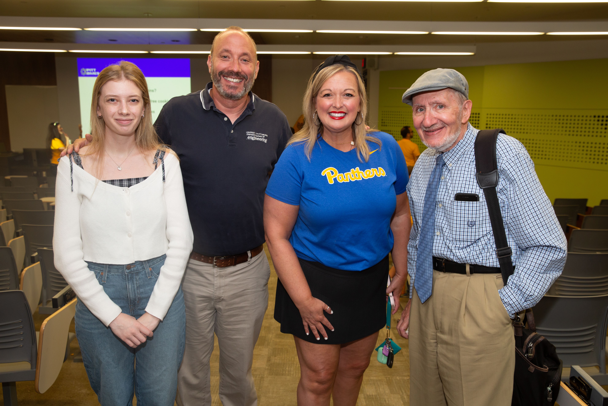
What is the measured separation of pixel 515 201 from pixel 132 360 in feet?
5.14

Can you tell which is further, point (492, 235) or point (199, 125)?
point (199, 125)

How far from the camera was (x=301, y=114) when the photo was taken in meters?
12.6

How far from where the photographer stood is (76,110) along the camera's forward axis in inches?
477

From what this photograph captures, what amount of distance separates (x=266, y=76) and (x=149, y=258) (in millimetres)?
11551

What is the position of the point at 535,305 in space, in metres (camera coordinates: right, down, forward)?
(1.20, 0.53, 2.11)

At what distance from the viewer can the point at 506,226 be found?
150 cm

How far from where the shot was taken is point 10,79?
40.9ft

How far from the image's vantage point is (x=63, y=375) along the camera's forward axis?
293 cm

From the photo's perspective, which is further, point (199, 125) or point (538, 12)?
point (538, 12)

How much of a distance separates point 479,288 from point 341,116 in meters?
0.84

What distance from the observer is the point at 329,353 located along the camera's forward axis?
1.76 metres

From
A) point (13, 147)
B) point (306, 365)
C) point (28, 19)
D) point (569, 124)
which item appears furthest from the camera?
point (13, 147)

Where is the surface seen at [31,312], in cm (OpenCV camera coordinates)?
(-146, 58, 218)

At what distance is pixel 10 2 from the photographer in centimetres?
795

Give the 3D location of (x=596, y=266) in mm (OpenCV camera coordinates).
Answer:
(1935, 421, 2697)

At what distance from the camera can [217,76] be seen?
1923 mm

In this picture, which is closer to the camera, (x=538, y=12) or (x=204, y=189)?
(x=204, y=189)

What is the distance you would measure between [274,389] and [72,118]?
12024mm

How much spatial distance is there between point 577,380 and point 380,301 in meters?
0.81

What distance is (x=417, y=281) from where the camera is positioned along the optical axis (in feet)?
5.48

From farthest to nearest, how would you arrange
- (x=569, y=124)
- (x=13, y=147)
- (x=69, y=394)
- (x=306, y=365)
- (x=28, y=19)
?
(x=13, y=147), (x=569, y=124), (x=28, y=19), (x=69, y=394), (x=306, y=365)

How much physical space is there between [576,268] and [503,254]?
5.49 feet
